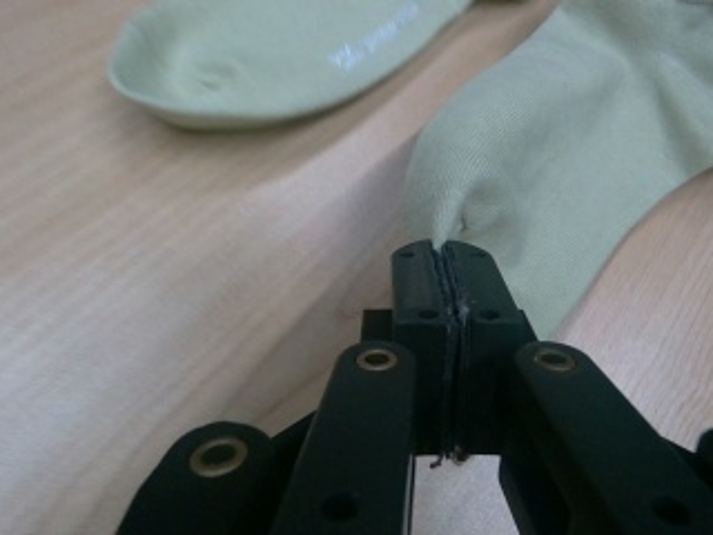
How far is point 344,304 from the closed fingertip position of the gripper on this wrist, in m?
0.038

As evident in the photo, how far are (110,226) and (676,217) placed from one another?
189mm

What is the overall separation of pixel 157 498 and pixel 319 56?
0.165 meters

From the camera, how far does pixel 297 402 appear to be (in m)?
0.131

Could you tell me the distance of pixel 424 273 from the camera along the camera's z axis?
0.097m

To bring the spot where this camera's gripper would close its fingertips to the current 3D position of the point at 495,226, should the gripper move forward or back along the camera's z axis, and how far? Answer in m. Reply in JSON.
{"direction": "forward", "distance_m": 0.026}

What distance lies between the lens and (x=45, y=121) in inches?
6.27

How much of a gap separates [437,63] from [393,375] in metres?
0.153

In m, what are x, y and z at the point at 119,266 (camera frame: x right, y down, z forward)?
(-0.067, 0.000, 0.142)

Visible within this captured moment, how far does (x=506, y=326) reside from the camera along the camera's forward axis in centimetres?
7.9

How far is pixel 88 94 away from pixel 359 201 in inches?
3.79

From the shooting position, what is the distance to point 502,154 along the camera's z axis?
0.417ft

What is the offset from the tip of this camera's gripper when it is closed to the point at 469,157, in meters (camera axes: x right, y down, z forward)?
(0.010, -0.035, 0.007)

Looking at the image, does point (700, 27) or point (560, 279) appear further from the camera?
point (700, 27)

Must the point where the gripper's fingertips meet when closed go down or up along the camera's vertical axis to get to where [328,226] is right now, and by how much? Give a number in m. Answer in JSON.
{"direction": "up", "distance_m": 0.021}

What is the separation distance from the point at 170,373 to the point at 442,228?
3.17 inches

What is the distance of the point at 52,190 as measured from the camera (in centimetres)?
15.0

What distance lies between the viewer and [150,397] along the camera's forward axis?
12.8 cm

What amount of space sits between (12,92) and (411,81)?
13.3 cm

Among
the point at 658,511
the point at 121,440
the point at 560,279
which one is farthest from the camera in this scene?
the point at 560,279

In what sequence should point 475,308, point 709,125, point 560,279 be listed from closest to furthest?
1. point 475,308
2. point 560,279
3. point 709,125

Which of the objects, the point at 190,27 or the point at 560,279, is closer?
the point at 560,279

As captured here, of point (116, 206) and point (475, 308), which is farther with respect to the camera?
point (116, 206)

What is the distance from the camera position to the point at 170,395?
0.423 feet

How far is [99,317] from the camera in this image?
0.136m

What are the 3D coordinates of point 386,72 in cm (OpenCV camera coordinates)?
(1.2, -7.4, 18.2)

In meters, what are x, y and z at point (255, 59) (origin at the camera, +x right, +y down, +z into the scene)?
(-0.036, -0.076, 0.179)
